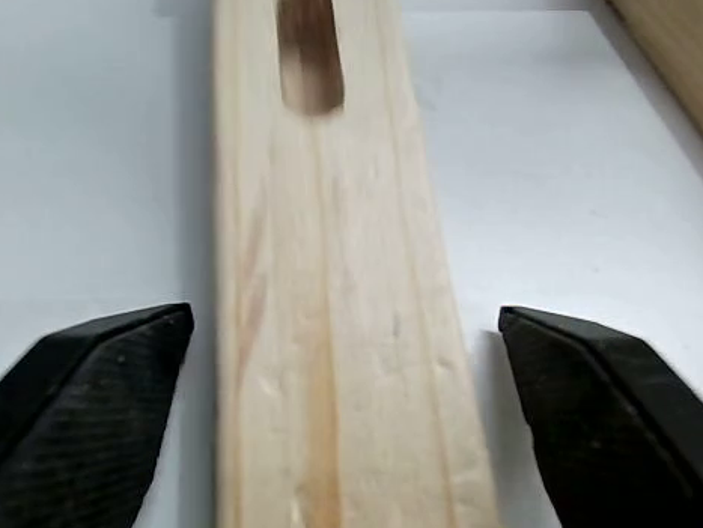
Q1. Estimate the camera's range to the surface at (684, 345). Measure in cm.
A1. 11.0 cm.

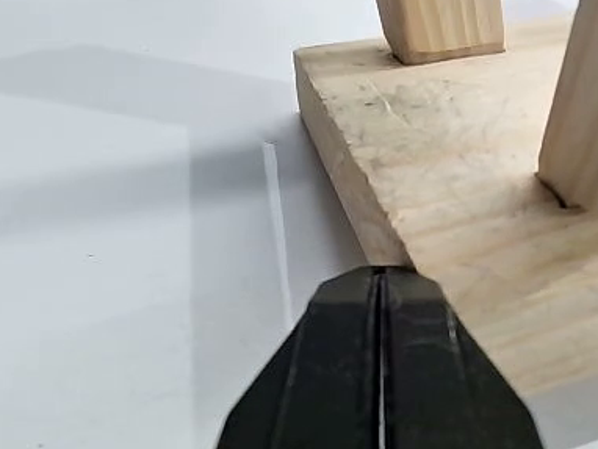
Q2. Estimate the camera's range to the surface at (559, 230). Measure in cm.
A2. 9.6 cm.

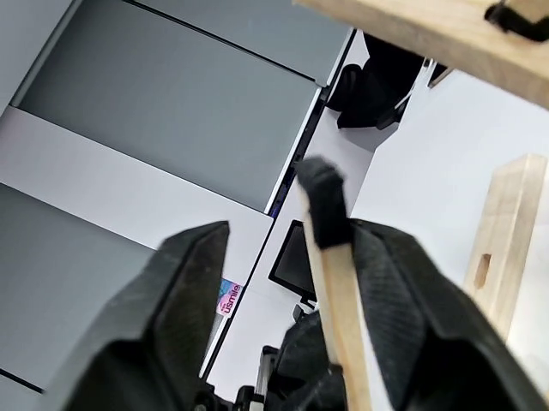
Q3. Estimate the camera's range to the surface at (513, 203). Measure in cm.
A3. 21.9 cm.

